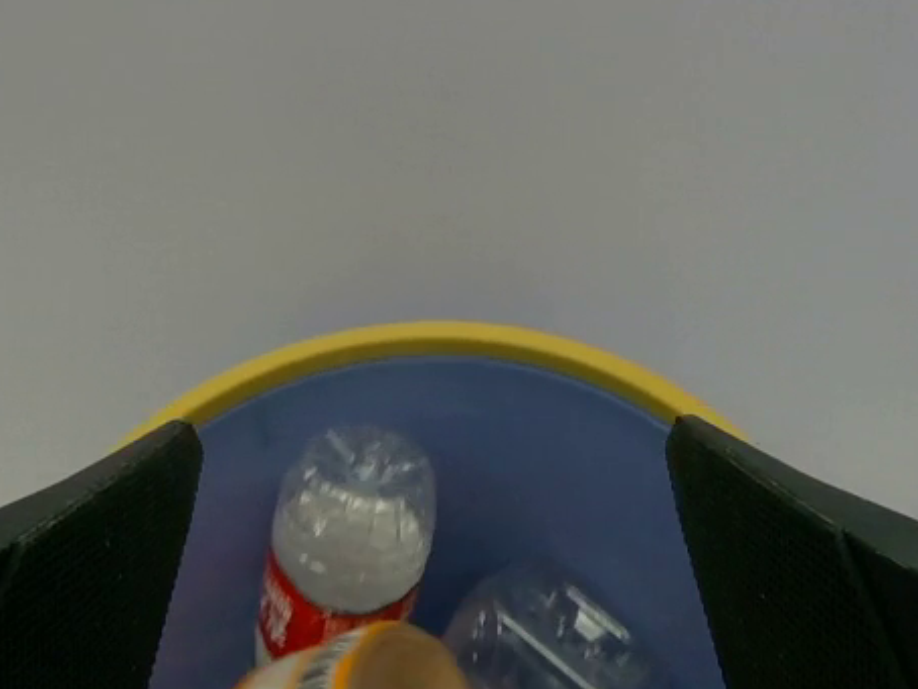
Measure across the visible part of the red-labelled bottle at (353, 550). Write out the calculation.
Actual size ~ 5.9 cm
Edge pixels: (271, 538), (425, 562)
Size in pixels = sqrt((425 - 271)**2 + (562 - 538)**2) = 156 px
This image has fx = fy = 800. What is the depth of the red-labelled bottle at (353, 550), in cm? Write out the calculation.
Distance from the camera = focal length * actual size / size in pixels = 800 * 5.9 / 156 = 30.3 cm
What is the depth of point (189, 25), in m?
0.263
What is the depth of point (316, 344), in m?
0.298
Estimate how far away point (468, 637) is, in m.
0.298
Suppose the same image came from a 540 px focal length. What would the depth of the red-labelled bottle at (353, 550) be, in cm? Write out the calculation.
Distance from the camera = focal length * actual size / size in pixels = 540 * 5.9 / 156 = 20.4 cm
